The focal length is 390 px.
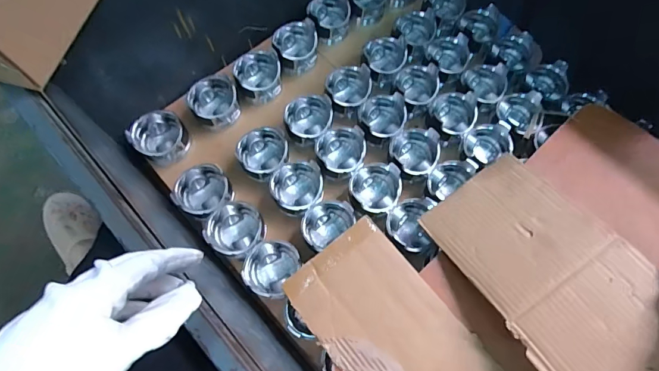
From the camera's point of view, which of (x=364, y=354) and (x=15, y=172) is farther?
(x=15, y=172)

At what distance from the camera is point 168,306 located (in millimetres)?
256

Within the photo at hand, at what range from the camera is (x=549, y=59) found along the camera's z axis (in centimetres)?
76.2

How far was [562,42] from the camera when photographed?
0.720 meters

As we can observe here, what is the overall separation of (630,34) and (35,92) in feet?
2.732

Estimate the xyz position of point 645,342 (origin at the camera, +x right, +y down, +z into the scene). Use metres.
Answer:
(0.379, 0.188, 0.457)

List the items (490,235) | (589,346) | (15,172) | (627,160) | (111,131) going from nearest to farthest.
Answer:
(589,346)
(490,235)
(627,160)
(111,131)
(15,172)

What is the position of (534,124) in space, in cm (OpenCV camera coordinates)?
(37.5, -11.2, 70.5)

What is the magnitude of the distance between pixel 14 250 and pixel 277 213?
94.8 centimetres

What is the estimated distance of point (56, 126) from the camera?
1.394 ft

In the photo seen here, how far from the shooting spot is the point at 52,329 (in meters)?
0.219

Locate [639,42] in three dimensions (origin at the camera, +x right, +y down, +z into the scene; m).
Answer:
(0.490, -0.226, 0.603)

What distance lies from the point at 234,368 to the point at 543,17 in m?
0.763

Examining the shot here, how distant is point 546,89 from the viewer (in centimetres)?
77.0

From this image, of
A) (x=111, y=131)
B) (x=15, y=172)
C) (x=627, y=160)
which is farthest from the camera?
(x=15, y=172)

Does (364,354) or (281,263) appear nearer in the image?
(364,354)

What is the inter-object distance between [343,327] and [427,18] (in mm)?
605

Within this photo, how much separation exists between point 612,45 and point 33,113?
2.728 feet

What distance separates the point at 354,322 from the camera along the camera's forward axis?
546 mm

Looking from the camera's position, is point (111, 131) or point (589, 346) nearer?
point (589, 346)

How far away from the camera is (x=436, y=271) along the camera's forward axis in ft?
1.906

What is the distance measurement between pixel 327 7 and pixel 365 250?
51.9 centimetres

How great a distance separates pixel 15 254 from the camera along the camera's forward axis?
1.171 m
